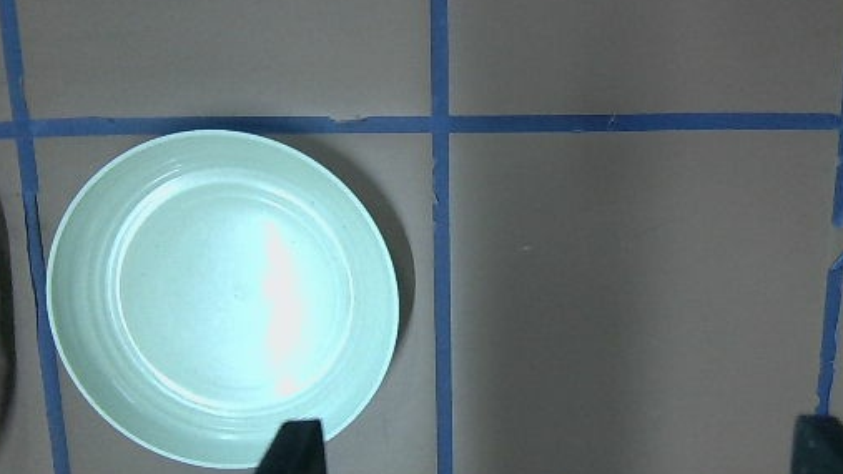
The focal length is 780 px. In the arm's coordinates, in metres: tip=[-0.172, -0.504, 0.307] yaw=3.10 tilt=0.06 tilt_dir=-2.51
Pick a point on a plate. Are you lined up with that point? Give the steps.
Plate: at (223, 291)
Spot straight below the gripper: (507, 229)
Offset right in the image ≈ -0.170 m
Offset up in the image ≈ -0.034 m
Image right, in the arm's axes = (cos(yaw), sin(yaw)) = (cos(3.10), sin(3.10)) = (-0.999, 0.042)
Image up, in the arm's axes = (-sin(yaw), cos(yaw)) = (-0.042, -0.999)
Move = offset right × image right + offset up × image up = -0.170 × (-0.999, 0.042) + (-0.034) × (-0.042, -0.999) = (0.171, 0.027) m
New position = tip + move = (-0.172, -0.504) + (0.171, 0.027) = (-0.001, -0.477) m
Distance to move = √(0.171² + 0.027²) = 0.173 m
Lined up (within 0.02 m)? 0.173 ≥ 0.02, so no
